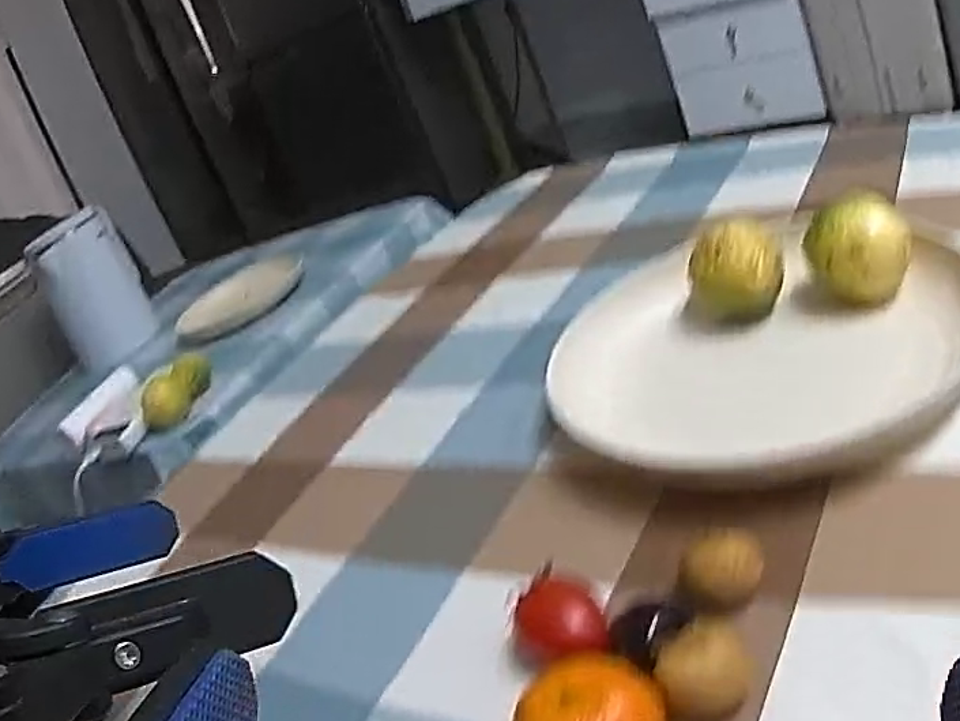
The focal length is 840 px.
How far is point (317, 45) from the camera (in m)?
2.068
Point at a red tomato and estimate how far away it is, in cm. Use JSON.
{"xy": [556, 615], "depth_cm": 25.1}
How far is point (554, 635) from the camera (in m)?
0.249
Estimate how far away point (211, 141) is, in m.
2.492
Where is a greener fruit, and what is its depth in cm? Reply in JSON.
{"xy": [858, 246], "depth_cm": 35.2}
